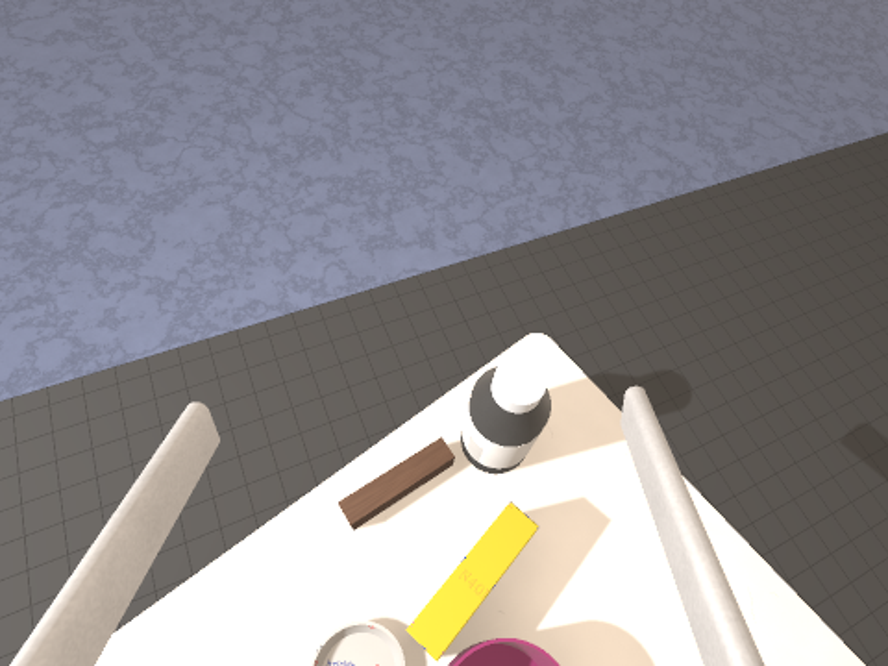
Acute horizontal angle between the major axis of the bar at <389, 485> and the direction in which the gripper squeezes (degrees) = 33
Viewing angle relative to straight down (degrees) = 29
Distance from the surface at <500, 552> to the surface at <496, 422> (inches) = 2.9
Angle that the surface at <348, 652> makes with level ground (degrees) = 0
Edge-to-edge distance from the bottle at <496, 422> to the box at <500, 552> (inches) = 1.2
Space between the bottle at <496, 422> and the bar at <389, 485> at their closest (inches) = 0.4
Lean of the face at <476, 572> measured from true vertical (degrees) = 90
